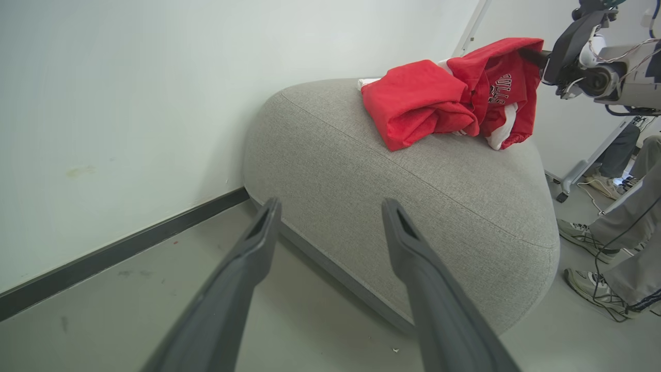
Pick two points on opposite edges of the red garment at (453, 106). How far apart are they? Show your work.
Physical size ≈ 25.3 cm
Endpoints: (376, 126), (537, 85)
Apparent size = √((537 - 376)² + (126 - 85)²) = 166 px
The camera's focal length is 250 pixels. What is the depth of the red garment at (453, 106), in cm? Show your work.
Distance = focal length × physical size / apparent size = 250 × 25.3 / 166 = 38.1 cm
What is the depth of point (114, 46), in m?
0.285
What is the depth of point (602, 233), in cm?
101.7
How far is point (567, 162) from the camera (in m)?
1.481
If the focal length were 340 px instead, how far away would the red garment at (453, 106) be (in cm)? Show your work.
Distance = focal length × physical size / apparent size = 340 × 25.3 / 166 = 51.8 cm
